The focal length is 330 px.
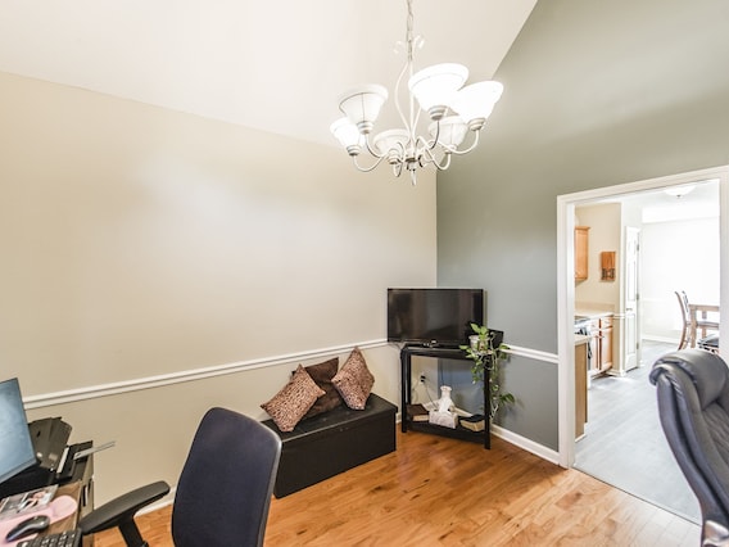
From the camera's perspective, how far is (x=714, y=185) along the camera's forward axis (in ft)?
12.6

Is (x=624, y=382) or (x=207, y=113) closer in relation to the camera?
(x=207, y=113)

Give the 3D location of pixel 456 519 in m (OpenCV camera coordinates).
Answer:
(0.56, 1.53, 2.09)

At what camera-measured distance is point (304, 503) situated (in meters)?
2.21

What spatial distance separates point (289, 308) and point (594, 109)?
269 centimetres

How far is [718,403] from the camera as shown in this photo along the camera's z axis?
151 cm

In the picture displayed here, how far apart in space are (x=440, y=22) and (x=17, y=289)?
3.21 meters

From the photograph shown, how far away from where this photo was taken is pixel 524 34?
282 centimetres

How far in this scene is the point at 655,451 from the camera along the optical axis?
2853 mm

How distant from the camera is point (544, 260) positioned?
2.75 meters

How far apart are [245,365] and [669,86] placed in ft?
10.9

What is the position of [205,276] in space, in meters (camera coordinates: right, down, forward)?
(-1.13, 0.02, 2.28)

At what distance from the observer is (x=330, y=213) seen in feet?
9.44

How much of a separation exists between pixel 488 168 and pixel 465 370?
1.97 meters

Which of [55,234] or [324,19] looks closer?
[55,234]

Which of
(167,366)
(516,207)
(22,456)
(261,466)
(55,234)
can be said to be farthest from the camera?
(516,207)

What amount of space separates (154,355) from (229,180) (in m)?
1.30

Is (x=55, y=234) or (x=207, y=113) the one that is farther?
(x=207, y=113)

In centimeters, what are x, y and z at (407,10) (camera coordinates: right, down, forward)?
(29, -183, 231)

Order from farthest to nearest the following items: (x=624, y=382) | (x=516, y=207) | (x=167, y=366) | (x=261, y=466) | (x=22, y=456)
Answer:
(x=624, y=382) > (x=516, y=207) > (x=167, y=366) > (x=22, y=456) > (x=261, y=466)

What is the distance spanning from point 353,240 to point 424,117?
4.42 ft

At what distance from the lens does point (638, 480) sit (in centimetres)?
248

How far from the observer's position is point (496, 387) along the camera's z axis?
308 centimetres
